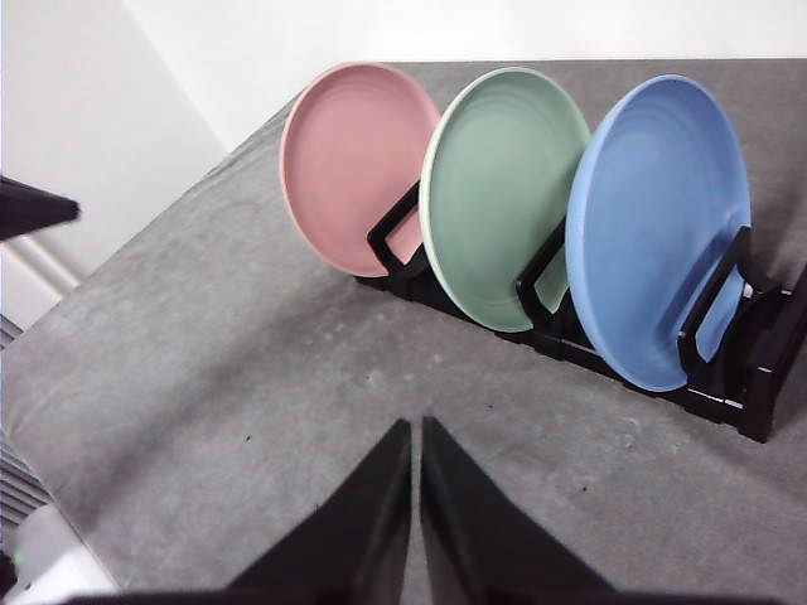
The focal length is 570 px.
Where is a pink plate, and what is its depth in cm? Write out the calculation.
Pixel: (351, 165)
Edges: (318, 252), (381, 64)
Apparent size = √((381 − 318)² + (252 − 64)²) = 198 px
Real size ≈ 18.7 cm
Depth = focal length × real size / apparent size = 570 × 18.7 / 198 = 53.8 cm
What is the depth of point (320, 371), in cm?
55.0
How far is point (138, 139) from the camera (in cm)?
150.8
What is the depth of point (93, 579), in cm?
48.3
